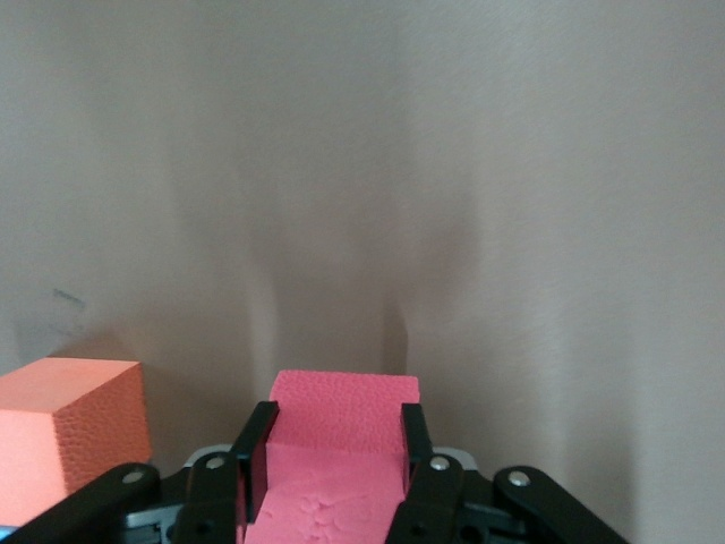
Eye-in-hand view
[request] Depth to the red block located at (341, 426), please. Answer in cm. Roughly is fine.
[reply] 15
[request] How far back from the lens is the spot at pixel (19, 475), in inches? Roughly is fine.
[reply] 8
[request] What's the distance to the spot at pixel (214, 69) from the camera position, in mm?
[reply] 208
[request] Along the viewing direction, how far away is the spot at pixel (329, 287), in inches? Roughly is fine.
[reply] 9
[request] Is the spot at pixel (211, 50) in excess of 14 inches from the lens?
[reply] no
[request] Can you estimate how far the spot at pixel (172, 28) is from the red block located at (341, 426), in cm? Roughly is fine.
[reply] 20
